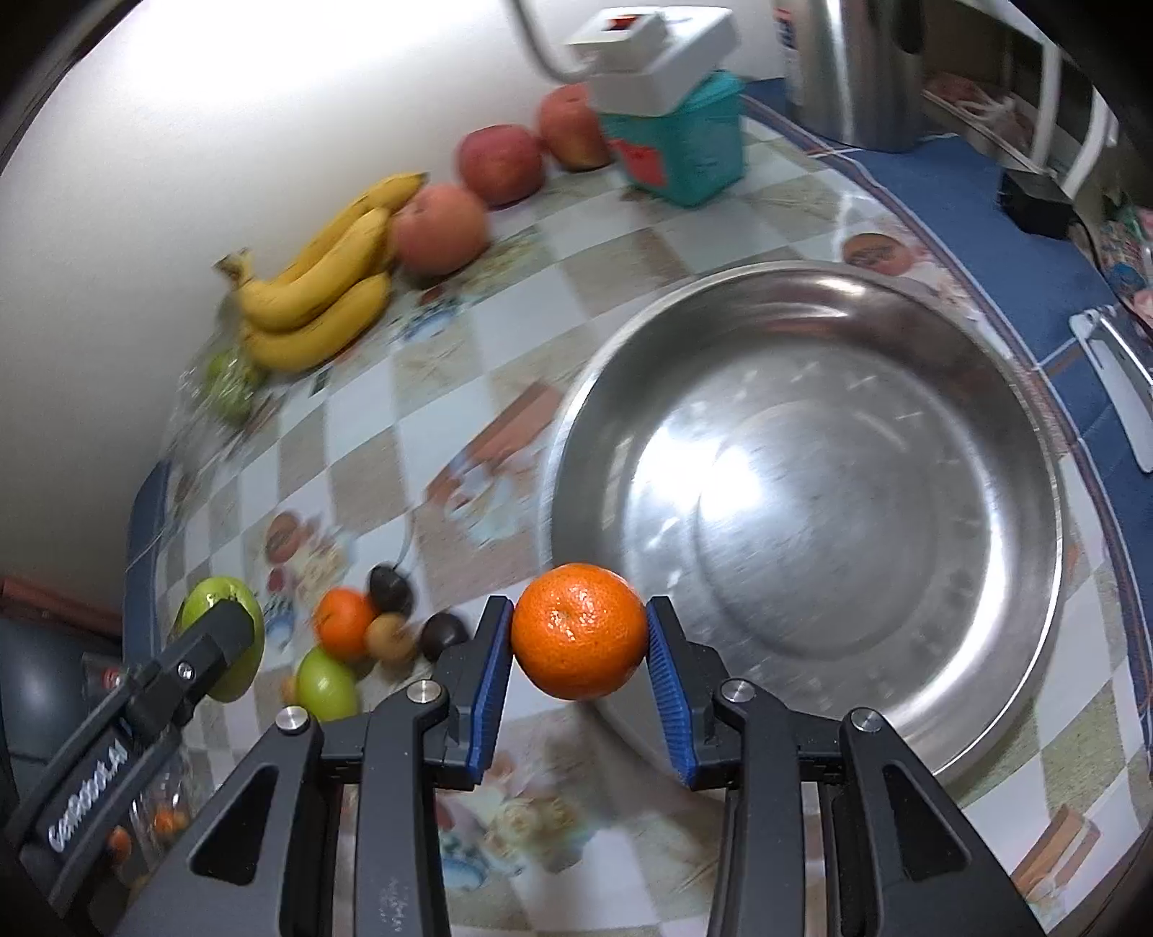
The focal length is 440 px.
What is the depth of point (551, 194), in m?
0.297
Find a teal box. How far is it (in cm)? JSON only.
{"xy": [686, 154], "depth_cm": 20.2}
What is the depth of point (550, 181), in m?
0.306
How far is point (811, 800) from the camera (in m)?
0.109
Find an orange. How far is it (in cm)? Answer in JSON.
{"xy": [578, 619], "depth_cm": 10.3}
